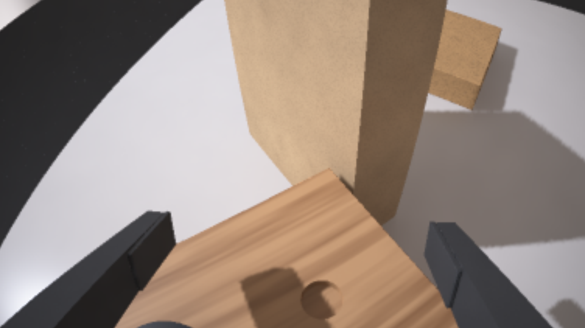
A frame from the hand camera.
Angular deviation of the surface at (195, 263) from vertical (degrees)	90
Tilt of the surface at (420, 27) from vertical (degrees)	0
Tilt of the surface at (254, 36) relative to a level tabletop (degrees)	90
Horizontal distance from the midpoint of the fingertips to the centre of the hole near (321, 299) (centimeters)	1.5
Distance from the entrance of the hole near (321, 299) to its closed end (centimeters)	0.6
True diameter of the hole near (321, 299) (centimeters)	1.7
